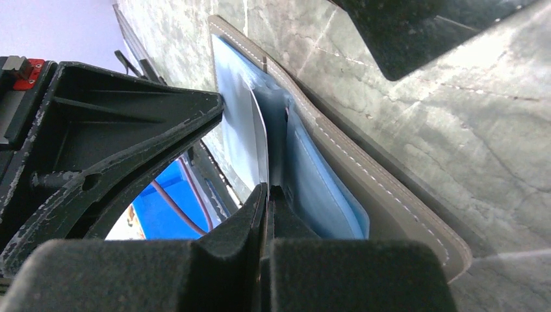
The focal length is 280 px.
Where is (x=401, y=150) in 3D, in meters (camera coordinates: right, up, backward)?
(0.034, 0.001, -0.080)

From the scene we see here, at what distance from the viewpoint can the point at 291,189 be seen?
0.13 m

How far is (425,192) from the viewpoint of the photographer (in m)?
0.08

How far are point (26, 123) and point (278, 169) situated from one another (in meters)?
0.11

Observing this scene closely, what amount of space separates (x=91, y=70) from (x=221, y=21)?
0.07 metres

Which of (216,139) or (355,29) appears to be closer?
(355,29)

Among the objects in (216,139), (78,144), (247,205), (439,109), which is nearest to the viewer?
(439,109)

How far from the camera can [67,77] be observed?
0.14 metres

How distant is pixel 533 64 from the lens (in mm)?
48

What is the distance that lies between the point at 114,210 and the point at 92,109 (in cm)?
5.3

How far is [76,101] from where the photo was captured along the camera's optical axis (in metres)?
0.14

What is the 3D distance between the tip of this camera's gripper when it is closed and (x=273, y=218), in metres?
0.05

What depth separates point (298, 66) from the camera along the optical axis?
0.351 feet

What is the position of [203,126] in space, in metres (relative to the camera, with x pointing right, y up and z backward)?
(-0.046, 0.017, -0.168)

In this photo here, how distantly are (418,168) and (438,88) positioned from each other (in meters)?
0.02

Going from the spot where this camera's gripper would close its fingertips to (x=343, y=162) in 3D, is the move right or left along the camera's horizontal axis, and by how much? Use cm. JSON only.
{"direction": "right", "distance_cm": 2.7}

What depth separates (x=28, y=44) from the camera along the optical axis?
20.39 inches

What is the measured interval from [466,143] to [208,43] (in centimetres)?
16.3

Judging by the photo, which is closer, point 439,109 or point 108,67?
point 439,109

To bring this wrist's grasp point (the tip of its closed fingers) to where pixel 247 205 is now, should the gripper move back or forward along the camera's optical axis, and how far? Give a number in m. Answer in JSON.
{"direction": "back", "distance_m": 0.038}

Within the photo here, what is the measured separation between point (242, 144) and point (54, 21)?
582 millimetres

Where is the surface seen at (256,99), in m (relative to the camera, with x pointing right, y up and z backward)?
(-0.010, 0.024, -0.121)

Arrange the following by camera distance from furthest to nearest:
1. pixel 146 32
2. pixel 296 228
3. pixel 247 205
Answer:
pixel 146 32 → pixel 247 205 → pixel 296 228

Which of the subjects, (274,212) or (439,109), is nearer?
(439,109)

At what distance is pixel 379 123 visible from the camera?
8.3cm

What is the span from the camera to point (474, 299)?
78 millimetres

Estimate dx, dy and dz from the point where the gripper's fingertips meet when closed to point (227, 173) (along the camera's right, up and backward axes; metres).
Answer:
(-0.046, 0.000, -0.125)
